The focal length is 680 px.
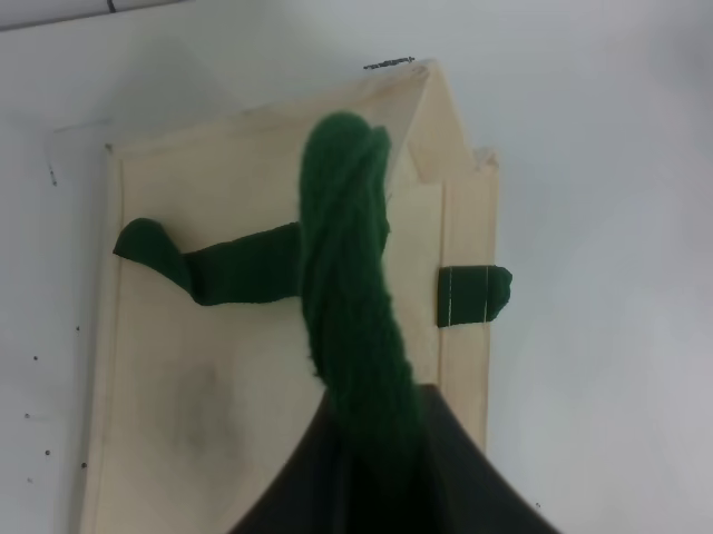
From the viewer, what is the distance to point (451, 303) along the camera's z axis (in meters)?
0.448

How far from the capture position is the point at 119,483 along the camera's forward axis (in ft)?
1.433

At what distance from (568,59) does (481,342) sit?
22.1 centimetres

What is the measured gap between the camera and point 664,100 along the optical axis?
50.2 centimetres

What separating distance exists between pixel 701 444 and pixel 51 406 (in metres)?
0.434

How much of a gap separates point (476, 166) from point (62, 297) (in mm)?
297

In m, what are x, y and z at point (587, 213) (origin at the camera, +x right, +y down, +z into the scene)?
(0.165, -0.036, 0.485)

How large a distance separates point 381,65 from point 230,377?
0.820ft

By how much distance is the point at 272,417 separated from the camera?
0.417 metres

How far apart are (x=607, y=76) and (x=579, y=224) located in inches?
4.54

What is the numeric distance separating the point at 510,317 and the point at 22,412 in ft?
1.090

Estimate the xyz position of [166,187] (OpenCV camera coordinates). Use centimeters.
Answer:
(-12.7, -5.1, 45.6)

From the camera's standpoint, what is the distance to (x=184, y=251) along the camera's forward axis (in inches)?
17.27

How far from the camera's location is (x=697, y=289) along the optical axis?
18.85 inches

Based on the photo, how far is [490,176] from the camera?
47.8cm

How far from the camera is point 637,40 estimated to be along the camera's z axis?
51.1cm

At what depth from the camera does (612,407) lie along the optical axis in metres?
0.463

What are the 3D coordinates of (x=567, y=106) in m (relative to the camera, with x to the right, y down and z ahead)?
(0.155, -0.115, 0.498)
